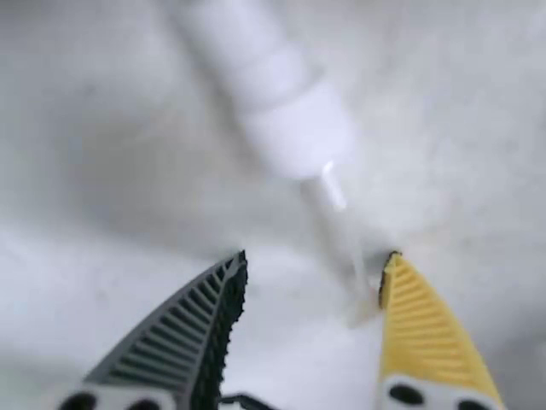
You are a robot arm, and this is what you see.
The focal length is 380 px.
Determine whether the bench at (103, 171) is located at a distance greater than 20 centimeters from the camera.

no

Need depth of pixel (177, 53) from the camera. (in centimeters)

10.6 centimeters

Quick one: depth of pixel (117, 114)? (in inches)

4.6 inches

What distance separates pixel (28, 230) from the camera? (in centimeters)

14.4 centimeters

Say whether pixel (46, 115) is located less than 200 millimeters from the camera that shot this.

yes

